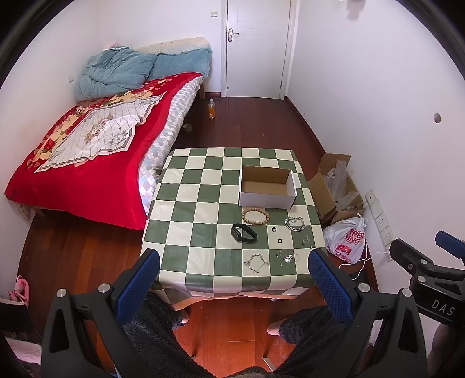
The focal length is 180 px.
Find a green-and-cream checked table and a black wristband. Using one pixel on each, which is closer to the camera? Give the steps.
Green-and-cream checked table: at (203, 203), depth ≈ 59.4 cm
Black wristband: at (243, 232), depth ≈ 53.1 cm
Comparison: 53.1 < 59.4
Answer: black wristband
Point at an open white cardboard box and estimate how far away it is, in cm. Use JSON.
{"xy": [267, 186], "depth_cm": 64.9}
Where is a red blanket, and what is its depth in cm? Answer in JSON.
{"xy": [109, 186], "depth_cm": 62.7}
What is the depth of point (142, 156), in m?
0.680
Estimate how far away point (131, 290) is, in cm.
7.2
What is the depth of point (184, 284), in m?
0.428
